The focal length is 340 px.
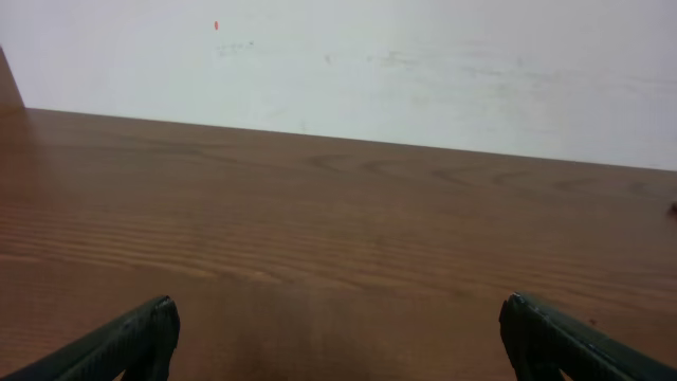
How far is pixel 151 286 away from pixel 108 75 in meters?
0.45

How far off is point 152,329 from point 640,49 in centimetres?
72.1

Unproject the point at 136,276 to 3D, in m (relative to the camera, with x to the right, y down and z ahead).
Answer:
(-0.183, 0.076, 0.305)

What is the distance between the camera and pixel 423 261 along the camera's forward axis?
1.182 ft

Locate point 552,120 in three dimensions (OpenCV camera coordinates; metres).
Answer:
(0.364, -0.123, 0.587)

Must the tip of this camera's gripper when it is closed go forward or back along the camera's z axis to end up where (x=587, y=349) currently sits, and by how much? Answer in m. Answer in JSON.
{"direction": "back", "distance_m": 0.029}

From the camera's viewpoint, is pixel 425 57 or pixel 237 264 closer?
pixel 237 264

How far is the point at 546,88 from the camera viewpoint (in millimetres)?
559

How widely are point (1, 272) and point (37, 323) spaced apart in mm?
80

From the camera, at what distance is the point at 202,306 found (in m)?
0.29

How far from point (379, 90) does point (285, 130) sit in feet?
0.58

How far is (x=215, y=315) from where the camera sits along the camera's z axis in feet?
0.92

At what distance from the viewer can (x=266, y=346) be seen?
0.855ft

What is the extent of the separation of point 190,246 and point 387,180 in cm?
27.7

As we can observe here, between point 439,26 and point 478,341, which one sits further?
point 439,26

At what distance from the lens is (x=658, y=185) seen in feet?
1.90

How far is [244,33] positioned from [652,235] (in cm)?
64.0

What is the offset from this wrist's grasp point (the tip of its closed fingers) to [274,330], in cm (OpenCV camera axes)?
(-5.2, 7.7, 17.8)

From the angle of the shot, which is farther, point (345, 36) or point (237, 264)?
point (345, 36)

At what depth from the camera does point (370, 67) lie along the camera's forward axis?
1.797ft

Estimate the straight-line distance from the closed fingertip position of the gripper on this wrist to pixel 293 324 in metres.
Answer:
0.20

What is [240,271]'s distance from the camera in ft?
1.06

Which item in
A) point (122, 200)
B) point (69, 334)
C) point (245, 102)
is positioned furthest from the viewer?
point (245, 102)

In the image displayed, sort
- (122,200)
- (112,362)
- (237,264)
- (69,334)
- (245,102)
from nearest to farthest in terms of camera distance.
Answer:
1. (112,362)
2. (69,334)
3. (237,264)
4. (122,200)
5. (245,102)

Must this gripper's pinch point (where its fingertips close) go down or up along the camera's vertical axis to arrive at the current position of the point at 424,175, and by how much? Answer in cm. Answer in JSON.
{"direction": "up", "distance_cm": 5.8}

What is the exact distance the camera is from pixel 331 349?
10.41 inches

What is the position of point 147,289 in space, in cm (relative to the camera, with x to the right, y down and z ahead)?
(-16.8, 8.5, 29.5)
